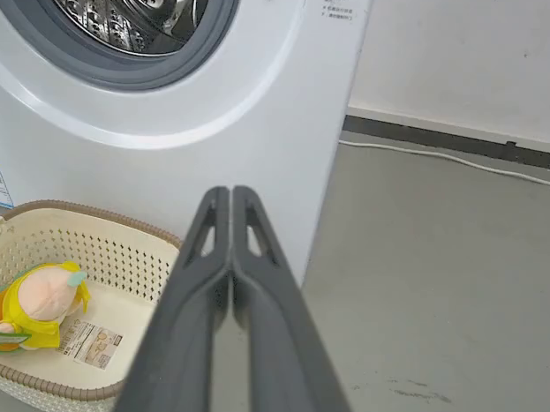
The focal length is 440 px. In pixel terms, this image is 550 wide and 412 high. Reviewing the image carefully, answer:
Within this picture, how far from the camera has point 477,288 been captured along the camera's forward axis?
0.777 m

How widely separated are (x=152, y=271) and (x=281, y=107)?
0.307 meters

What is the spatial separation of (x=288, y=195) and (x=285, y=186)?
15 mm

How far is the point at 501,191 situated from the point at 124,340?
81.9 centimetres

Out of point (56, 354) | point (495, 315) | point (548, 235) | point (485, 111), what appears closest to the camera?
point (56, 354)

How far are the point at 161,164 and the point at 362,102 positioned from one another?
0.620m

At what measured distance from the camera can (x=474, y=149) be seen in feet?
3.476

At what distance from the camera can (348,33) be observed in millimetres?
418

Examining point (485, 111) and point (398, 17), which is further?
point (485, 111)

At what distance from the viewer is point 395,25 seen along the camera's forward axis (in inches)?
36.11

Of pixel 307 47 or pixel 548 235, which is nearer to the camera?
pixel 307 47

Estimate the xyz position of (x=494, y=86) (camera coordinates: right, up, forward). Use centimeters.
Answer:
(46.3, 25.5, 96.0)

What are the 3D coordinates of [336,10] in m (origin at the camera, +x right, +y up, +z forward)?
(0.058, 0.186, 0.407)

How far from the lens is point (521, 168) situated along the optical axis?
1.047 metres

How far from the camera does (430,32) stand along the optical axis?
913 mm

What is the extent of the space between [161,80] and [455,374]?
572 millimetres

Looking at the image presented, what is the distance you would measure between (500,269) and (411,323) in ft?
0.722

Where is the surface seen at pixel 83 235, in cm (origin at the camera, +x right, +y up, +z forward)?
(-28.3, -4.4, 61.8)

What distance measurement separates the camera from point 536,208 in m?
0.949

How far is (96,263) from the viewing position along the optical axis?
64.3 centimetres

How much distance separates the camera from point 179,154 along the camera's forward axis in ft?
1.842

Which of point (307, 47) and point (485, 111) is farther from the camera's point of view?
point (485, 111)

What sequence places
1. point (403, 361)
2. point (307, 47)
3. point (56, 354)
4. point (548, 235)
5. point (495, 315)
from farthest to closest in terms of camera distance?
point (548, 235)
point (495, 315)
point (403, 361)
point (56, 354)
point (307, 47)
